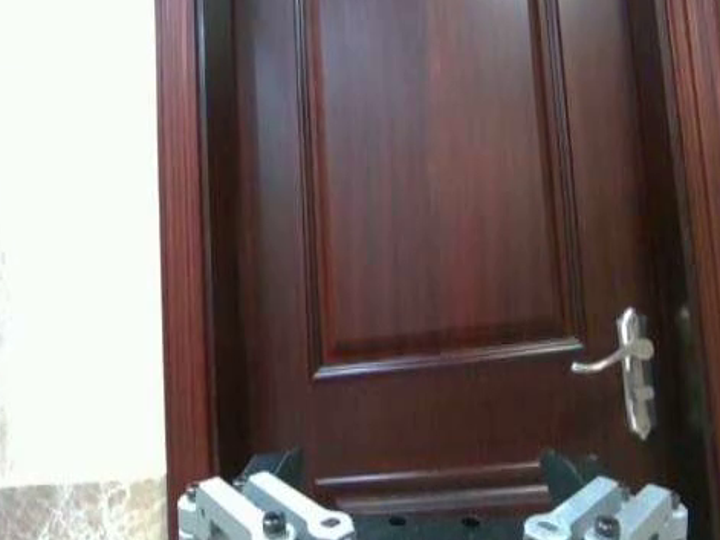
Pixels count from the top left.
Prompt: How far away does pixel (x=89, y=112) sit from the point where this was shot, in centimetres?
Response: 90.4 centimetres from the camera.

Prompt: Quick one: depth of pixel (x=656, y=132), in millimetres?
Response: It's about 707 millimetres away.

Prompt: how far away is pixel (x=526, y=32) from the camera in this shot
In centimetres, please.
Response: The camera is 81.0 centimetres from pixel (x=526, y=32).

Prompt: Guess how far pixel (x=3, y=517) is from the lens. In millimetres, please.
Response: Maybe 810 millimetres.

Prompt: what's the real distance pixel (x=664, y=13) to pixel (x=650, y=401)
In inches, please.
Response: Estimated: 16.5 inches.

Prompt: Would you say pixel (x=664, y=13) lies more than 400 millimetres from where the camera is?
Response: Yes.

